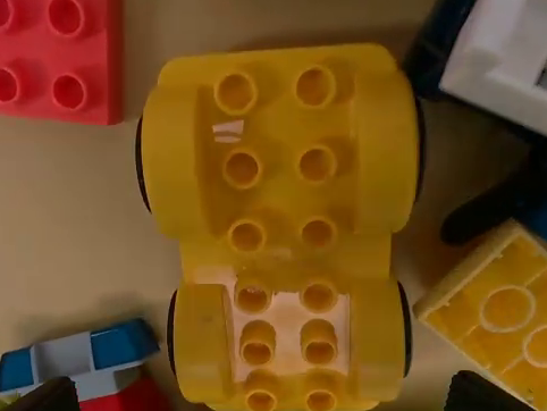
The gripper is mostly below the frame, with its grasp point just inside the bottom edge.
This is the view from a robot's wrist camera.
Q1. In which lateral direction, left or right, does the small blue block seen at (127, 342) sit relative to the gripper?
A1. My answer: left.

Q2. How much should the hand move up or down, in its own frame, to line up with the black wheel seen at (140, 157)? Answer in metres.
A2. Moving 0.045 metres up aligns it.

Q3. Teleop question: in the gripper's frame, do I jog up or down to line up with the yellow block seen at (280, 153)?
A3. Move the gripper up.

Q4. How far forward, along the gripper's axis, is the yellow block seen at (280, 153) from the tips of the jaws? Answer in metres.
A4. Estimated 0.027 metres.

